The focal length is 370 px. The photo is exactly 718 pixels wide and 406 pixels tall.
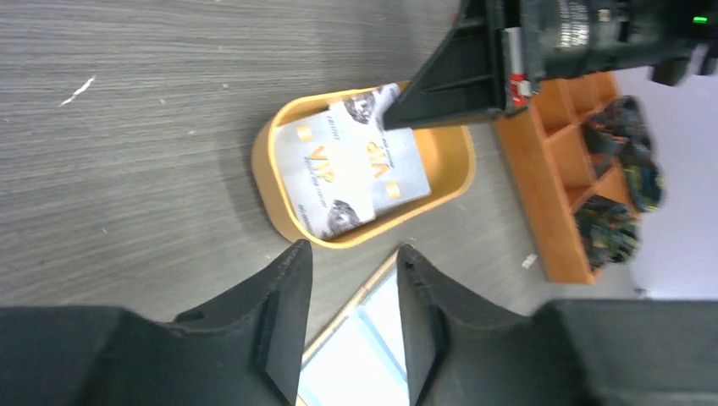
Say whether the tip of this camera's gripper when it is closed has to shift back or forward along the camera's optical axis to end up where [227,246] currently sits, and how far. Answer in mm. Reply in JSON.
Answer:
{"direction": "forward", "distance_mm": 89}

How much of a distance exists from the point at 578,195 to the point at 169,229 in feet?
1.46

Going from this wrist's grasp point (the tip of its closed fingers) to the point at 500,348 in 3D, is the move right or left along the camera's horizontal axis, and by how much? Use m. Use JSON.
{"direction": "right", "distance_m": 0.021}

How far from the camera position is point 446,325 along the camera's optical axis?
0.227 ft

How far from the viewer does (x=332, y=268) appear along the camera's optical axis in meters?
0.28

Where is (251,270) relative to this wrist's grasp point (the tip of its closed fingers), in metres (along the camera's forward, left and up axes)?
(0.095, 0.070, -0.026)

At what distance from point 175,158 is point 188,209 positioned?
33 millimetres

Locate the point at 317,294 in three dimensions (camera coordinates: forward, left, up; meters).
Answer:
(0.270, 0.030, -0.066)

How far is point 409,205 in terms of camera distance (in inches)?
11.80

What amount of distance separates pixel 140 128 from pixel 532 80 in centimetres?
23.8

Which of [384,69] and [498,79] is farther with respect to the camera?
[384,69]

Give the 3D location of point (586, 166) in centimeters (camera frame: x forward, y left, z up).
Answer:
(44.7, -28.0, 4.8)

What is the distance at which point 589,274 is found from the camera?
1.357 ft

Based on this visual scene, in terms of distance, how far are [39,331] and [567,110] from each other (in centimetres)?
51.0

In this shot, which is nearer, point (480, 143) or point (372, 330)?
point (372, 330)

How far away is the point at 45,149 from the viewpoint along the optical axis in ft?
0.63

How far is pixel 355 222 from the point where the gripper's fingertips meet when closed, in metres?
0.12

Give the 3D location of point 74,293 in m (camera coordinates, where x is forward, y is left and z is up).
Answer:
(0.190, 0.150, -0.046)

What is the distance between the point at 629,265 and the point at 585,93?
31.2 centimetres

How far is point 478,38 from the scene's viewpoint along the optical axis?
241 mm

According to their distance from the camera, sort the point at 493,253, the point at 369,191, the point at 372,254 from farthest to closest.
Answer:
the point at 493,253 → the point at 372,254 → the point at 369,191

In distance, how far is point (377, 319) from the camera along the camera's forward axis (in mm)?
287

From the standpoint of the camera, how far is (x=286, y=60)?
0.28 m

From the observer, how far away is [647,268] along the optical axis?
0.60m

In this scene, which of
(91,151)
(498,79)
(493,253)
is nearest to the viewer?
(91,151)

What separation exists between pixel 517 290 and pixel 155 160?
1.243ft

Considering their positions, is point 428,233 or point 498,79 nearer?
point 498,79
